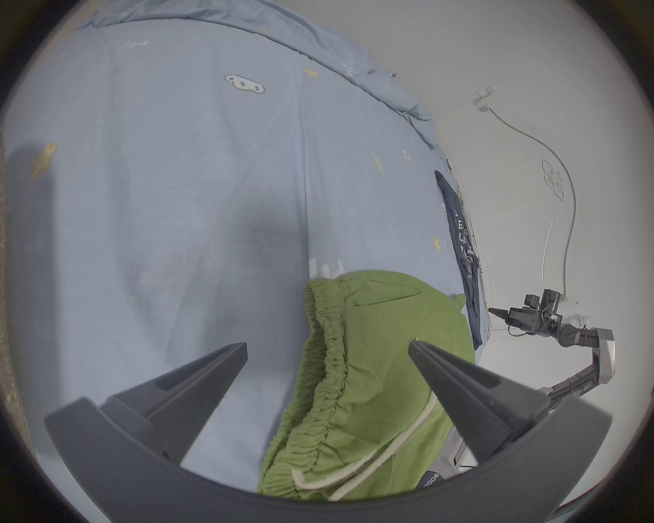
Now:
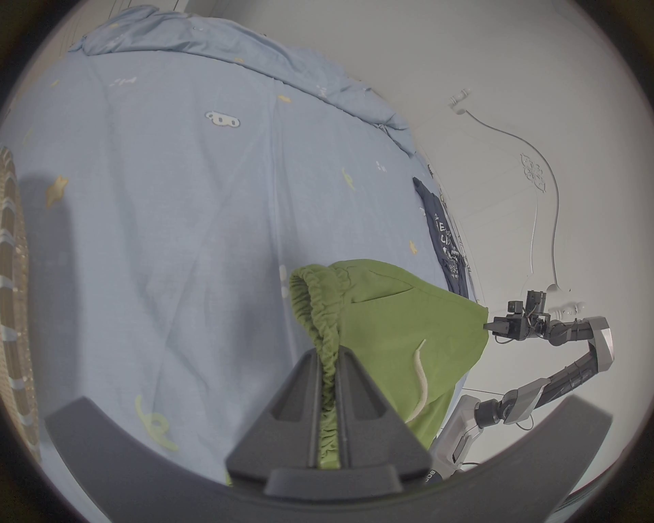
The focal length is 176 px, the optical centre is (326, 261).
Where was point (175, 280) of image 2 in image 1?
[177, 272]
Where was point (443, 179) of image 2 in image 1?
[461, 175]
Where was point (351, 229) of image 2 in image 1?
[383, 219]
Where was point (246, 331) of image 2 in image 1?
[269, 339]
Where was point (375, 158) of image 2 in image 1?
[401, 146]
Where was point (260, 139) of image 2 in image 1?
[286, 108]
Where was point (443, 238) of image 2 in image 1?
[460, 237]
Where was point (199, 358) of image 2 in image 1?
hidden
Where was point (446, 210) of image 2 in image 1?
[463, 207]
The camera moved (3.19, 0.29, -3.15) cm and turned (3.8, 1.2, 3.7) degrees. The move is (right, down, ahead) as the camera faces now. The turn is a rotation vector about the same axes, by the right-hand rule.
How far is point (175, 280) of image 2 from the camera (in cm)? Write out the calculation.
Match in image 1: (177, 272)
Lens distortion: too large to triangulate
Estimated depth ≈ 11.8 cm
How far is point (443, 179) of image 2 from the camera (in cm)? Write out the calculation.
Match in image 1: (461, 175)
Lens distortion: too large to triangulate
Estimated depth ≈ 90.8 cm
